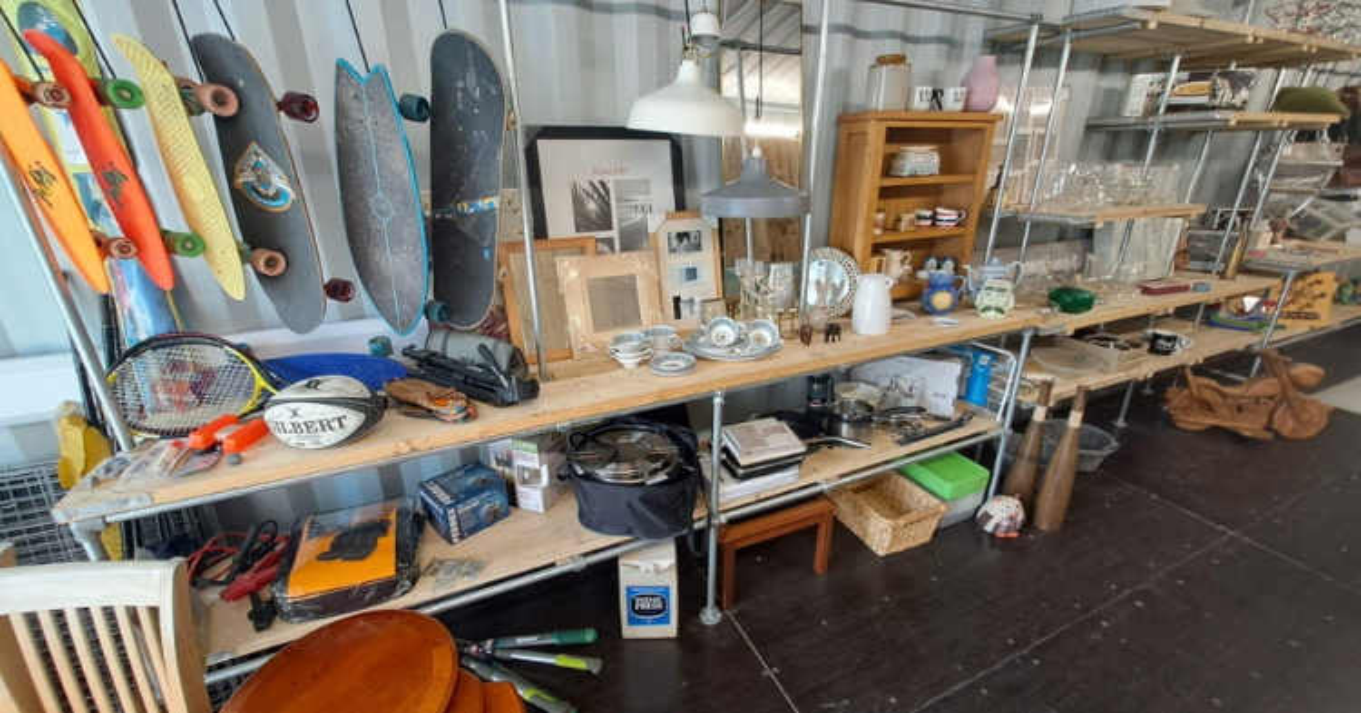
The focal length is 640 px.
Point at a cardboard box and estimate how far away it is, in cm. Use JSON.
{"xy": [648, 592], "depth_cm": 178.4}
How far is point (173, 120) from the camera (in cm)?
122.6
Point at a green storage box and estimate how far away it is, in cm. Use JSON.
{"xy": [948, 476], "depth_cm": 227.1}
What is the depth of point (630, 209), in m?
1.88
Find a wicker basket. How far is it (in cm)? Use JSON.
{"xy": [888, 512], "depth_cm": 228.1}
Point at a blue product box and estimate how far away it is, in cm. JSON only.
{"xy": [465, 501], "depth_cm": 167.0}
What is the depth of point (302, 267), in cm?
140.3
